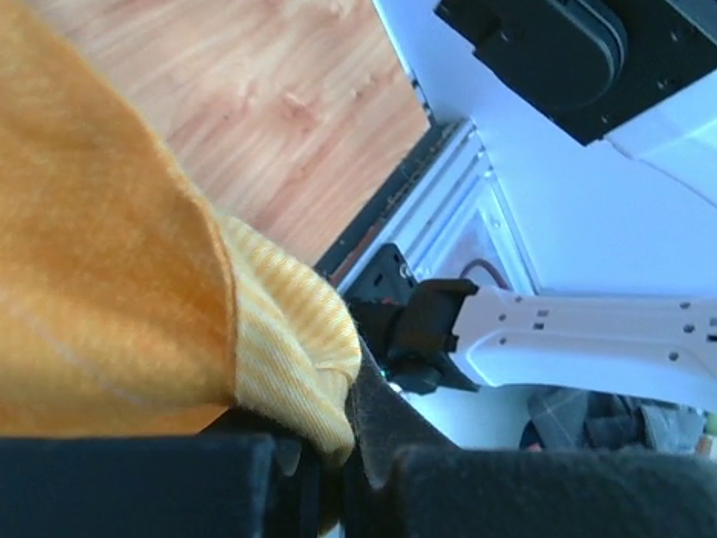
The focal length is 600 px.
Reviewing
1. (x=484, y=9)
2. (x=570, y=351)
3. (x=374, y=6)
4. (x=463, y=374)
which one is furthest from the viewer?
(x=374, y=6)

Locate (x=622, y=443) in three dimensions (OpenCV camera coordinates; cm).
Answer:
(37.9, 25.1, 87.3)

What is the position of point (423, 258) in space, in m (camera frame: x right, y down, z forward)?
(0.072, -0.012, 0.670)

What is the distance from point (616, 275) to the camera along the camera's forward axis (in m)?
0.798

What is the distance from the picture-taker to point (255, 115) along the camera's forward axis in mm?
494

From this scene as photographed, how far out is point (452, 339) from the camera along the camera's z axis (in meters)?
0.451

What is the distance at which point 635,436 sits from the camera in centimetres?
87.1

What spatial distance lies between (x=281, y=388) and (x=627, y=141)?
0.566 feet

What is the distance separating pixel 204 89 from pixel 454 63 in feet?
1.111

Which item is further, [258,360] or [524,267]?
[524,267]

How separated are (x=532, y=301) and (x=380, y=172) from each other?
244mm

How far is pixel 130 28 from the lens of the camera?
0.411 m

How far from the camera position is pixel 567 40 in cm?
17.1

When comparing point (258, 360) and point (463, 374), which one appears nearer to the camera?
point (258, 360)

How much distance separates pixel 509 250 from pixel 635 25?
2.147 feet

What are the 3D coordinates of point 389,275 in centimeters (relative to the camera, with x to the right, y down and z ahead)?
(3.1, 0.6, 61.2)

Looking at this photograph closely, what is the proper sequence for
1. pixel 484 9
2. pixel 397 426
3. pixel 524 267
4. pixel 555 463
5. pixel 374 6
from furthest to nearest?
pixel 524 267 → pixel 374 6 → pixel 484 9 → pixel 397 426 → pixel 555 463

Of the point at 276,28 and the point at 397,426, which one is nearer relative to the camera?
the point at 397,426

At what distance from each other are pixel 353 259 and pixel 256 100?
179 millimetres

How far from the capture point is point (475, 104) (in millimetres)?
719

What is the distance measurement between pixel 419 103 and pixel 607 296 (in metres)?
0.393

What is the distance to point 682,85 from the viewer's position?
18.3cm

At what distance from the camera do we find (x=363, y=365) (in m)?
0.111
